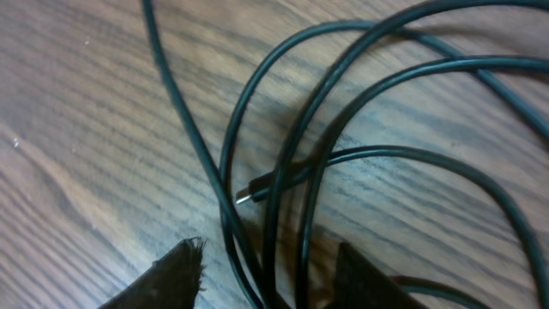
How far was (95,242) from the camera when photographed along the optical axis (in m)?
0.13

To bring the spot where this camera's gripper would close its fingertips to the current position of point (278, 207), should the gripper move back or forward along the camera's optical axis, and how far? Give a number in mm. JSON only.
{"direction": "forward", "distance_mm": 23}

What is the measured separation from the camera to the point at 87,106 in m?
0.13

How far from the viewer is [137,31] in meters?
0.13

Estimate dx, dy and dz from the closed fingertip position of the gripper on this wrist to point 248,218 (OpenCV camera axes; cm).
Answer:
(-1.0, -0.7, 2.6)

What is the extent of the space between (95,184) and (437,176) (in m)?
0.15

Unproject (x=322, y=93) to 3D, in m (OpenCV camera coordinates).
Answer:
(0.022, -0.025, 0.119)

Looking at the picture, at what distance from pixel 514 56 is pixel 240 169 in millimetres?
124

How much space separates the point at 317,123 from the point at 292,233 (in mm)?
49

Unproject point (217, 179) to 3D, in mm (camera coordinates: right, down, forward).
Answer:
(-24, 12, 122)

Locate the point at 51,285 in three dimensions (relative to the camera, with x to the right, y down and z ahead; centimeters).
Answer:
(-10.2, 6.1, 12.7)

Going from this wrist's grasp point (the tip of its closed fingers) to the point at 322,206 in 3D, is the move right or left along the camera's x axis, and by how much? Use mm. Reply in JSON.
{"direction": "right", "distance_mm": 21}

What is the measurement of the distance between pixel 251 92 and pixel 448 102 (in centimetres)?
8.3

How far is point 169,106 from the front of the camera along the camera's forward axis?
0.12m

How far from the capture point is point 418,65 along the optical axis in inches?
4.59

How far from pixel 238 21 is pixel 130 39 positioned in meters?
0.05

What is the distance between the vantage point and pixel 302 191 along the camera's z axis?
119 mm

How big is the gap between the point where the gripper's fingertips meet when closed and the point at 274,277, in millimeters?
29

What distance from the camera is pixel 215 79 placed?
12.4cm

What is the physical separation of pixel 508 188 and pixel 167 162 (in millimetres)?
144

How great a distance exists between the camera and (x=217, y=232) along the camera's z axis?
122mm

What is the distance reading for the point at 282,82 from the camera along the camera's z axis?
122 mm
